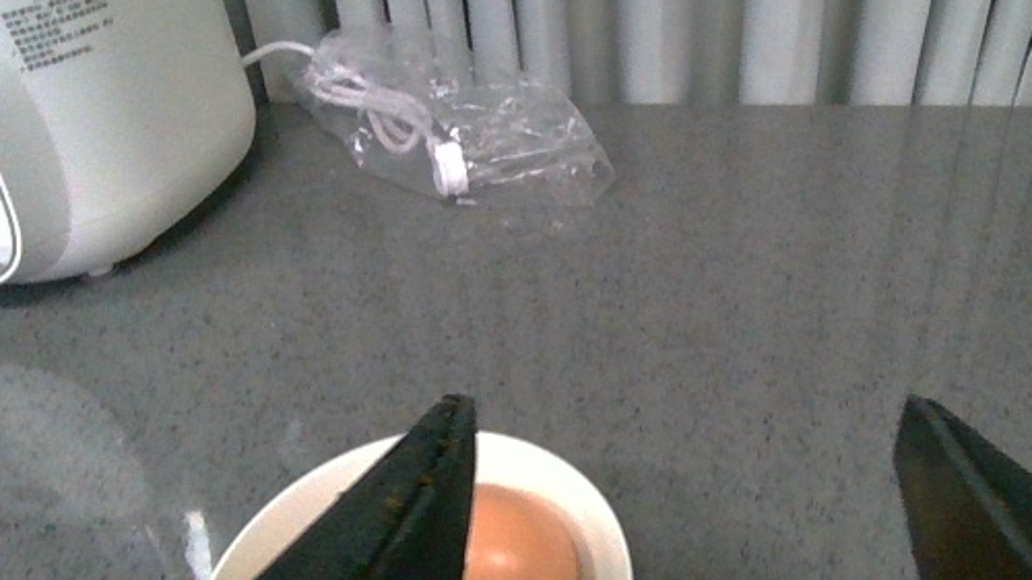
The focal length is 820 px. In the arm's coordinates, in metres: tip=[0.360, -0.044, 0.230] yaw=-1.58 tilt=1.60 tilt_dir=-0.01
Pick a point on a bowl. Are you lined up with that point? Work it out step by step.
Bowl: pixel (603, 539)
Spot straight below the gripper: below the picture
Gap right in the picture ≈ -0.016 m
Gap up in the picture ≈ 0.091 m
Picture right, in the arm's axes = (cos(yaw), sin(yaw)) = (cos(-1.58), sin(-1.58)) = (-0.009, -1.000)
Picture up, in the arm's axes = (-sin(yaw), cos(yaw)) = (1.000, -0.009)
Move = gap right * picture right + gap up * picture up = -0.016 * (-0.009, -1.000) + 0.091 * (1.000, -0.009) = (0.091, 0.015) m
Target = tip + move = (0.360, -0.044) + (0.091, 0.015) = (0.451, -0.029) m
Length of the move = sqrt(0.091^2 + 0.015^2) = 0.092 m
Lined up (within 0.02 m)? 0.092 >= 0.02, so no
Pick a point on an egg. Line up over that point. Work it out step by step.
Egg: pixel (514, 560)
Spot straight below the gripper: below the picture
Gap right in the picture ≈ -0.042 m
Gap up in the picture ≈ 0.088 m
Picture right, in the arm's axes = (cos(yaw), sin(yaw)) = (cos(-1.58), sin(-1.58)) = (-0.009, -1.000)
Picture up, in the arm's axes = (-sin(yaw), cos(yaw)) = (1.000, -0.009)
Move = gap right * picture right + gap up * picture up = -0.042 * (-0.009, -1.000) + 0.088 * (1.000, -0.009) = (0.088, 0.041) m
Target = tip + move = (0.360, -0.044) + (0.088, 0.041) = (0.448, -0.003) m
Length of the move = sqrt(0.088^2 + 0.041^2) = 0.097 m
Already lined up (within 0.02 m)? 0.097 >= 0.02, so no
